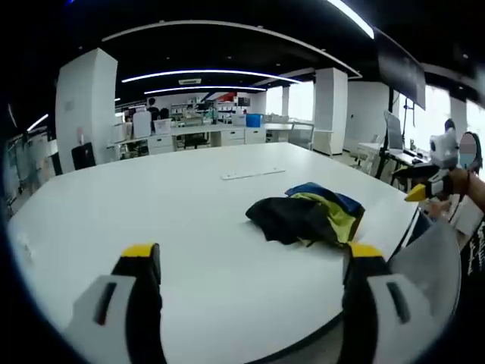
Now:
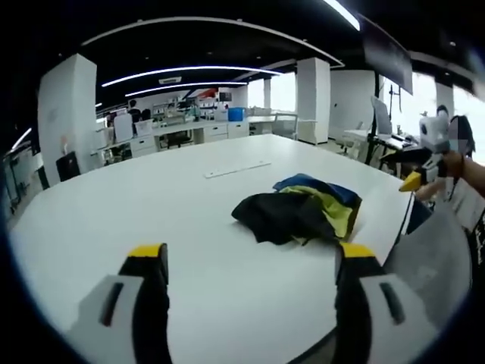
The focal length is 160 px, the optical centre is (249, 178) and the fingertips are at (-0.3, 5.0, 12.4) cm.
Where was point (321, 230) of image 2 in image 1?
[325, 234]
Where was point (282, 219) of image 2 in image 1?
[292, 222]
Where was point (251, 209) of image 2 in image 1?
[264, 211]
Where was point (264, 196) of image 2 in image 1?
[276, 200]
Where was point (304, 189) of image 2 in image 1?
[312, 197]
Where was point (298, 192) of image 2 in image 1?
[307, 199]
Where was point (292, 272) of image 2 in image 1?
[295, 269]
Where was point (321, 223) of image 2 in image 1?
[325, 228]
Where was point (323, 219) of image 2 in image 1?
[328, 225]
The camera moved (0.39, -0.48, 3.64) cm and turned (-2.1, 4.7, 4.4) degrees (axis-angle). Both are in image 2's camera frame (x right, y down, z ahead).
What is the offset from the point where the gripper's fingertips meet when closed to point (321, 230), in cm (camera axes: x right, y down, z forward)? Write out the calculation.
Match in image 1: (325, 234)
Lens distortion: too large to triangulate
Depth ≈ 27.8 cm
Right of the camera ≈ 13.9 cm
Down from the camera ≈ 10.1 cm
From the fingertips = (right, down, depth) - fingertips = (13.9, 10.1, 27.8) - (-0.3, 5.0, 12.4) = (14.2, 5.1, 15.4) cm
Between the fingers? no
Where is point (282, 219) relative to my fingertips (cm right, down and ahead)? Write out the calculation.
Match in image 1: (292, 222)
Lens distortion: small
With the camera's turn undone = (292, 222) rotated by (2.1, -4.7, -4.4) degrees = (281, 212)
Shift in y = 212 - 219 = -7 px, too small to triangulate
Depth ≈ 30.6 cm
Right of the camera ≈ 6.5 cm
Down from the camera ≈ 8.1 cm
From the fingertips = (right, down, depth) - fingertips = (6.5, 8.1, 30.6) - (-0.3, 5.0, 12.4) = (6.8, 3.1, 18.2) cm
Between the fingers? no
